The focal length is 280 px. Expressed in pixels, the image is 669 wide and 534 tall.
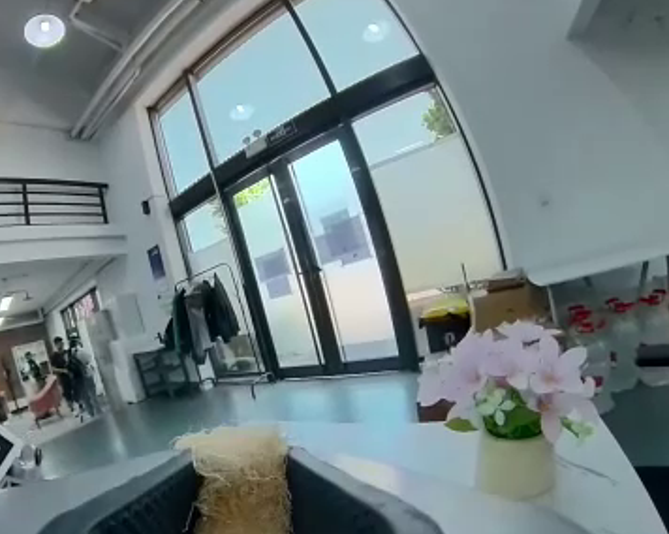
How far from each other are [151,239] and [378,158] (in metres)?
3.011

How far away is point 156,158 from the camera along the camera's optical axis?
11.480 feet

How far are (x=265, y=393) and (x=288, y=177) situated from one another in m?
2.327

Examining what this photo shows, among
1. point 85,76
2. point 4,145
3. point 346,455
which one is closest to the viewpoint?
point 346,455

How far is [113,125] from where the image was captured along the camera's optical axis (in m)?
3.530

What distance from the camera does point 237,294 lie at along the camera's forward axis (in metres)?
3.216

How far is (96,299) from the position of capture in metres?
4.036

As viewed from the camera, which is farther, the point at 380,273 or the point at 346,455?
the point at 380,273

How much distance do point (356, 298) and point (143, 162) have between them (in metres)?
3.399

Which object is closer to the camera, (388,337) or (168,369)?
(388,337)

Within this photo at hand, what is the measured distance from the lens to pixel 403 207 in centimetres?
265.8

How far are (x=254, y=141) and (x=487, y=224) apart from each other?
8.027 feet

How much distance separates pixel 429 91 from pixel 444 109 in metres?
0.228

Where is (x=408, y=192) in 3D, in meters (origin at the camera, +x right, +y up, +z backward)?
(0.673, 0.661, -2.635)

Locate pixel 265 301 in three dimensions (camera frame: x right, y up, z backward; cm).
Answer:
(-77.8, -39.5, -318.7)

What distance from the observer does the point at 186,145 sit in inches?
136.00

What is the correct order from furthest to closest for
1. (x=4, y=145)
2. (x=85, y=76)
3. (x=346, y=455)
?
(x=85, y=76) → (x=4, y=145) → (x=346, y=455)

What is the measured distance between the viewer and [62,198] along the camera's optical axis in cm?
297.0

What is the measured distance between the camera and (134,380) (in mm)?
3134

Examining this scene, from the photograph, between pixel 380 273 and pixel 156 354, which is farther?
pixel 156 354

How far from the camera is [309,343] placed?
9.908ft

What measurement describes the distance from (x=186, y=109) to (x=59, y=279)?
154.33 inches

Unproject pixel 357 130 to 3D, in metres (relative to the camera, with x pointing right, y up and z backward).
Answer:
(0.271, 1.316, -2.763)
